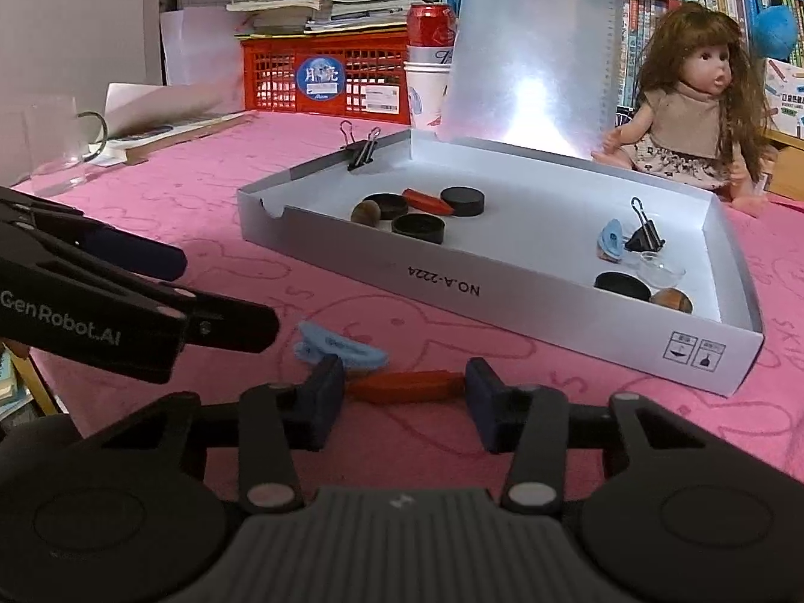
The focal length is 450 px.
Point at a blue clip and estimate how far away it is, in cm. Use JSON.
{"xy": [370, 357], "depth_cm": 17.3}
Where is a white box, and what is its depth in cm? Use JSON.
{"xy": [546, 242], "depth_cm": 28.7}
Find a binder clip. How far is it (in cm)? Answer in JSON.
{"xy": [647, 240], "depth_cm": 27.4}
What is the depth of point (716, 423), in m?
0.147
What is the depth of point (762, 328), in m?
0.145
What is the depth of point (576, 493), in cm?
12.6
